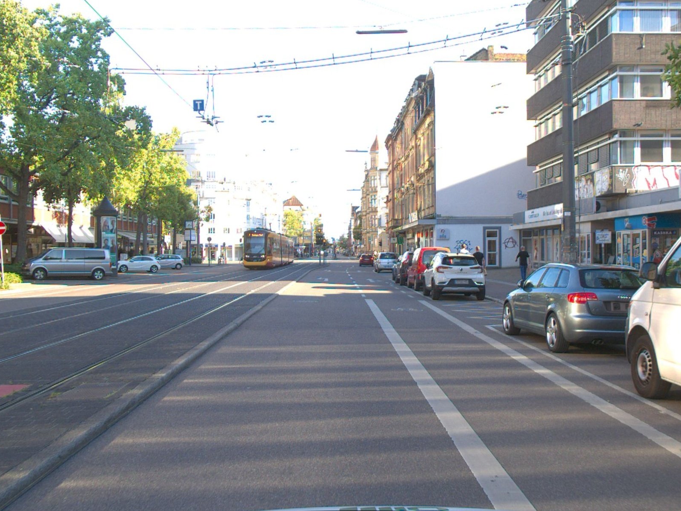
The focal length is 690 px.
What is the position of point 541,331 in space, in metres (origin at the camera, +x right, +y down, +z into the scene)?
(3.50, 1.26, 11.89)

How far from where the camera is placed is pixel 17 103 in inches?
1496

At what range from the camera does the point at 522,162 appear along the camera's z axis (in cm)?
5400

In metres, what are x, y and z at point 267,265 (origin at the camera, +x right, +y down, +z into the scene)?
(-6.39, 0.82, 60.42)

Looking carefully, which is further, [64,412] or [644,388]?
[644,388]

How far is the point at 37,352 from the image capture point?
10232 mm

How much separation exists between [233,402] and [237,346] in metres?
4.18

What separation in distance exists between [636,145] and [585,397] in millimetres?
28818

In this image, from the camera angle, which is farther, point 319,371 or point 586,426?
point 319,371

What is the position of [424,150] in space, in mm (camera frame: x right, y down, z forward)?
(7452, -8847, 60509)

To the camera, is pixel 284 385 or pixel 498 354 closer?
pixel 284 385

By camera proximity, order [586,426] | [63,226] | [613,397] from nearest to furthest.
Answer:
[586,426], [613,397], [63,226]

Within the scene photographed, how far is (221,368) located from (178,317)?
23.0 feet

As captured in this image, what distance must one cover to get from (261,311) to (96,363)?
28.6 ft

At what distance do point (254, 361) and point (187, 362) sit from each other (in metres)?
0.92

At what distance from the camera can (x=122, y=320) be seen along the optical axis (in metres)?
15.0

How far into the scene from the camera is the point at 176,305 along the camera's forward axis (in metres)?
19.4

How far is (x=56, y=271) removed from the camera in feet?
140

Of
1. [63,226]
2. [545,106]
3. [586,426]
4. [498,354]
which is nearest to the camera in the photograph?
[586,426]

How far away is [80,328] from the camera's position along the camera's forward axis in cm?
1348

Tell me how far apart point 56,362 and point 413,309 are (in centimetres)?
1199

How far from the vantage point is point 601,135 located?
33977mm

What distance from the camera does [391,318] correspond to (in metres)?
16.6
